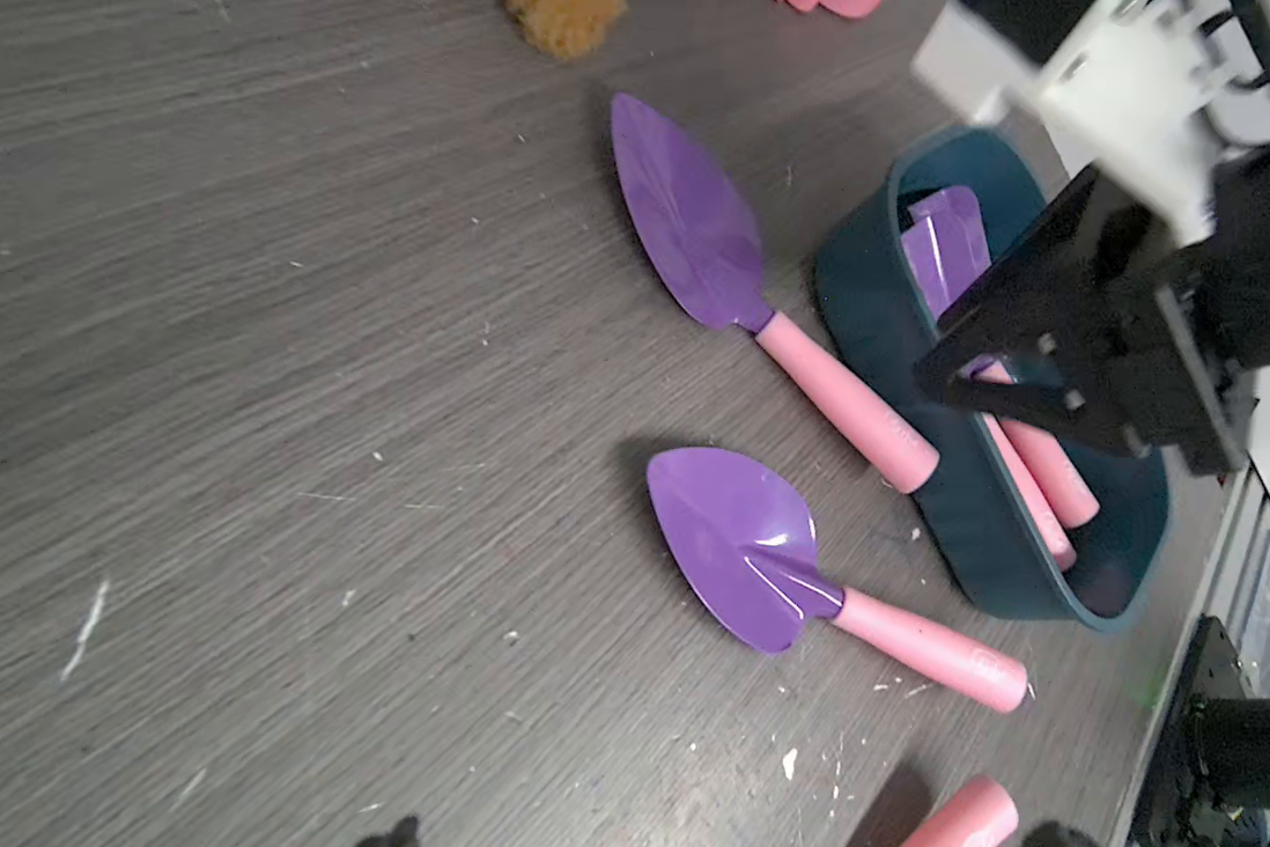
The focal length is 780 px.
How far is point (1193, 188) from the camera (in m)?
0.201
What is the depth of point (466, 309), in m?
0.282
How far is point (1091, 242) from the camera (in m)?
0.214
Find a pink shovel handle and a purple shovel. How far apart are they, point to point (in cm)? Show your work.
Pink shovel handle: at (976, 822), depth ~ 32.8 cm
Purple shovel: at (699, 238), depth ~ 34.7 cm
Difference across the image ~ 26.3 cm
Depth difference = 34.7 - 32.8 = 1.9 cm
Straight-line distance = sqrt(difference across the image**2 + depth difference**2) = sqrt(26.3**2 + 1.9**2) = 26.4 cm
